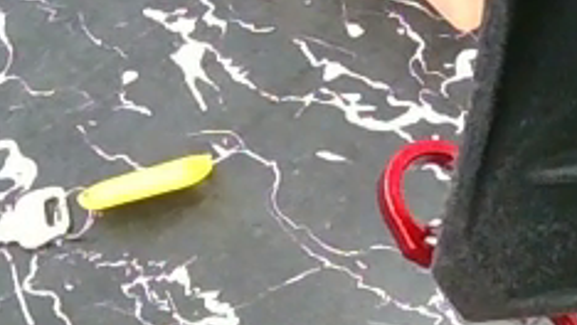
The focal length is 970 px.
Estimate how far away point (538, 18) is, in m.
0.11
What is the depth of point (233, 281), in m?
0.32
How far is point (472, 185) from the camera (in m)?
0.13
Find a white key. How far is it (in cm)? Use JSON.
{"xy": [35, 222], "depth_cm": 34.9}
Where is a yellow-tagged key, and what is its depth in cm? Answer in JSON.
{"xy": [183, 173], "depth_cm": 33.8}
